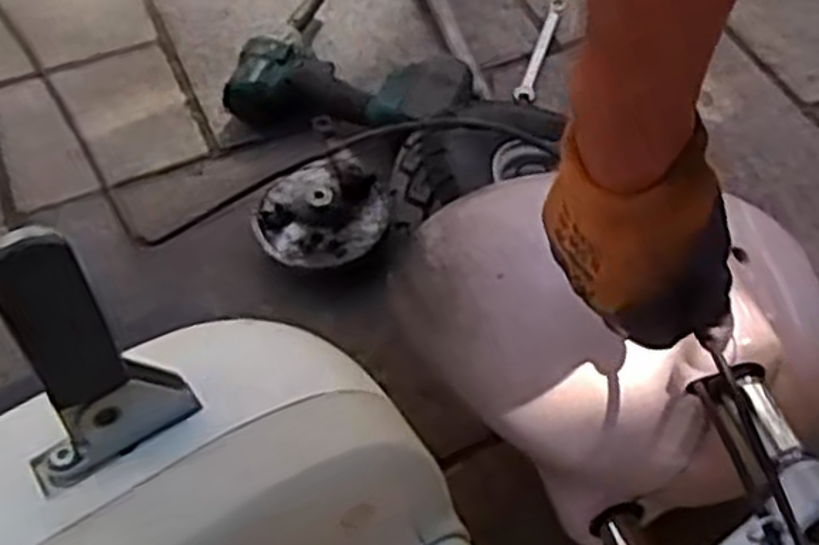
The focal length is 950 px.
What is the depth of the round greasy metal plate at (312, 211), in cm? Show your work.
Edge pixels: (259, 247), (384, 187)
True size ≈ 12.9 cm
Size in the image = √((384 - 259)² + (247 - 187)²) = 139 px
Depth = focal length × true size / size in the image = 950 × 12.9 / 139 = 88.2 cm
